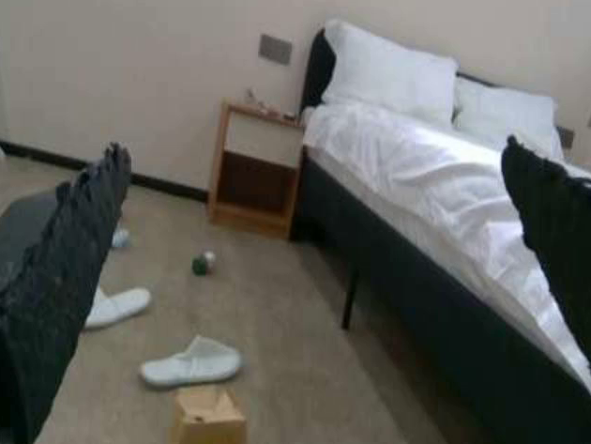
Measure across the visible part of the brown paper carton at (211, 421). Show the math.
Real size ≈ 13.5 cm
Opposite edges: (174, 421), (246, 421)
Apparent size = 246 − 174 = 72 px
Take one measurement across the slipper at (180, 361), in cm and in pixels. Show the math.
Real size ≈ 24.6 cm
Opposite edges: (141, 366), (239, 355)
Apparent size = √((239 − 141)² + (366 − 355)²) = 99 px
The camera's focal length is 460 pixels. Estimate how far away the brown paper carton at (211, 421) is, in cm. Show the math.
Depth = focal length × real size / apparent size = 460 × 13.5 / 72 = 86.2 cm
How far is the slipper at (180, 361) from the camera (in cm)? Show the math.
Depth = focal length × real size / apparent size = 460 × 24.6 / 99 = 114.3 cm
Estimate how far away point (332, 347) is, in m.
1.43
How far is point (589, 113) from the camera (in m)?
2.93
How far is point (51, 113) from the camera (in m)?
2.29
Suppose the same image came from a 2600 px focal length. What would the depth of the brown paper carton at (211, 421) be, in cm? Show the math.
Depth = focal length × real size / apparent size = 2600 × 13.5 / 72 = 487.5 cm
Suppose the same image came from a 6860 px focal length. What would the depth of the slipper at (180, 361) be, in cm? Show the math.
Depth = focal length × real size / apparent size = 6860 × 24.6 / 99 = 1704.6 cm
